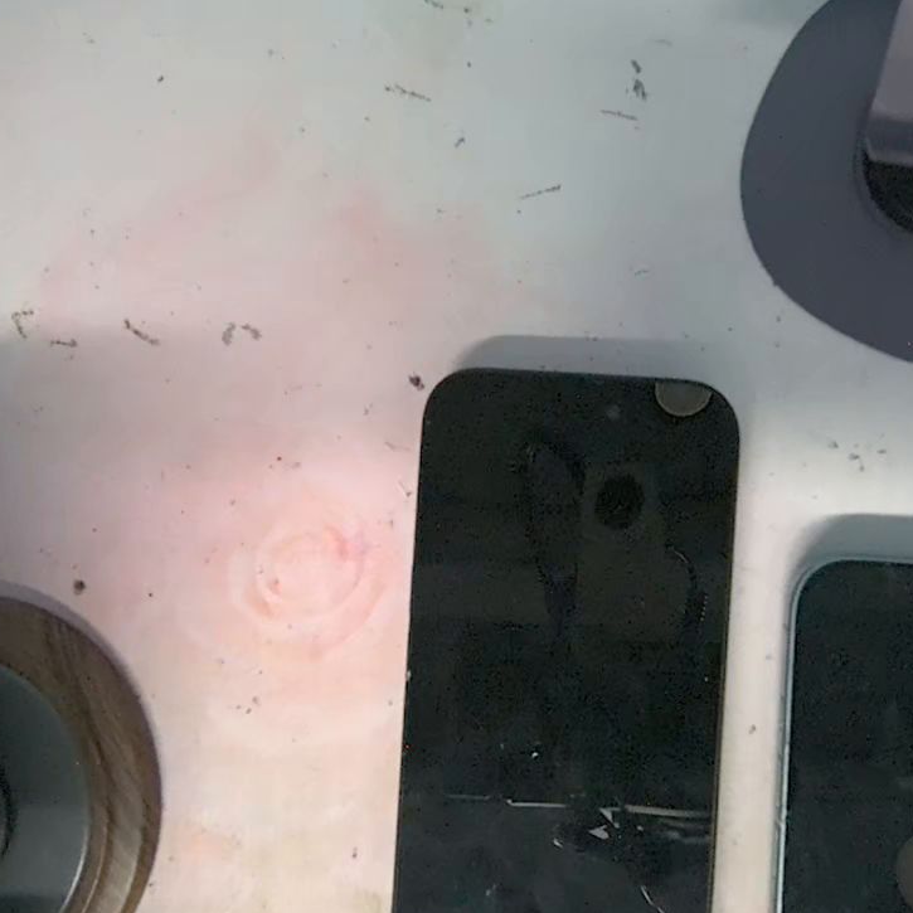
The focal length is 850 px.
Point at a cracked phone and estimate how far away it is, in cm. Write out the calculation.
Position in the image: (578, 470)
Edges: (404, 718), (719, 737)
Apparent size = sqrt((719 - 404)**2 + (737 - 718)**2) = 316 px
Real size ~ 7.2 cm
Distance from the camera = focal length * real size / apparent size = 850 * 7.2 / 316 = 19.4 cm
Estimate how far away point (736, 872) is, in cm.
19.6
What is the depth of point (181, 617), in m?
0.21
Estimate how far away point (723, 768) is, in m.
0.20
